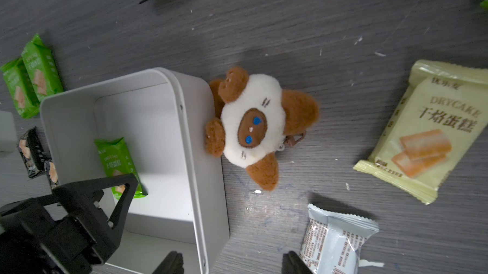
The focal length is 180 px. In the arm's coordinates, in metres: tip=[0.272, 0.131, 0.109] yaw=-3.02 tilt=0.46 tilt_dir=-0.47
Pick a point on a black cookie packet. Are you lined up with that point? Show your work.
Black cookie packet: pixel (28, 145)
Going straight down, the gripper lands at: (276, 188)
Gap right in the picture ~ -0.405 m
Gap up in the picture ~ 0.019 m
Picture right, in the arm's axes = (cos(yaw), sin(yaw)) = (cos(-3.02), sin(-3.02)) = (-0.993, -0.121)
Picture up, in the arm's axes = (-sin(yaw), cos(yaw)) = (0.121, -0.993)
Move = gap right * picture right + gap up * picture up = -0.405 * (-0.993, -0.121) + 0.019 * (0.121, -0.993) = (0.404, 0.030) m
Goal = tip + move = (0.272, 0.131) + (0.404, 0.030) = (0.676, 0.161) m
Distance to move = sqrt(0.404**2 + 0.030**2) = 0.405 m
Lined up (within 0.02 m)? 0.405 >= 0.02, so no
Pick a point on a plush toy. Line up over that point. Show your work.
Plush toy: pixel (262, 113)
Going straight down, the gripper lands at: (276, 188)
Gap right in the picture ~ -0.006 m
Gap up in the picture ~ 0.070 m
Picture right, in the arm's axes = (cos(yaw), sin(yaw)) = (cos(-3.02), sin(-3.02)) = (-0.993, -0.121)
Picture up, in the arm's axes = (-sin(yaw), cos(yaw)) = (0.121, -0.993)
Move = gap right * picture right + gap up * picture up = -0.006 * (-0.993, -0.121) + 0.070 * (0.121, -0.993) = (0.014, -0.069) m
Goal = tip + move = (0.272, 0.131) + (0.014, -0.069) = (0.286, 0.062) m
Distance to move = sqrt(0.014**2 + (-0.069)**2) = 0.070 m
Lined up before moving (within 0.02 m)? 0.070 >= 0.02, so no
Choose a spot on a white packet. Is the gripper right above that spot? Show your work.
White packet: pixel (338, 232)
Going straight down, the gripper lands at: (276, 188)
Gap right in the picture ~ 0.057 m
Gap up in the picture ~ -0.023 m
Picture right, in the arm's axes = (cos(yaw), sin(yaw)) = (cos(-3.02), sin(-3.02)) = (-0.993, -0.121)
Picture up, in the arm's axes = (-sin(yaw), cos(yaw)) = (0.121, -0.993)
Move = gap right * picture right + gap up * picture up = 0.057 * (-0.993, -0.121) + (-0.023) * (0.121, -0.993) = (-0.059, 0.016) m
Goal = tip + move = (0.272, 0.131) + (-0.059, 0.016) = (0.213, 0.147) m
Distance to move = sqrt((-0.059)**2 + 0.016**2) = 0.061 m
Lined up (within 0.02 m)? 0.061 >= 0.02, so no
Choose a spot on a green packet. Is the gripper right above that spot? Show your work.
Green packet: pixel (113, 152)
Going straight down, the gripper lands at: (276, 188)
Gap right in the picture ~ -0.199 m
Gap up in the picture ~ 0.024 m
Picture right, in the arm's axes = (cos(yaw), sin(yaw)) = (cos(-3.02), sin(-3.02)) = (-0.993, -0.121)
Picture up, in the arm's axes = (-sin(yaw), cos(yaw)) = (0.121, -0.993)
Move = gap right * picture right + gap up * picture up = -0.199 * (-0.993, -0.121) + 0.024 * (0.121, -0.993) = (0.201, 0.000) m
Goal = tip + move = (0.272, 0.131) + (0.201, 0.000) = (0.473, 0.131) m
Distance to move = sqrt(0.201**2 + 0.000**2) = 0.201 m
Lined up (within 0.02 m)? 0.201 >= 0.02, so no
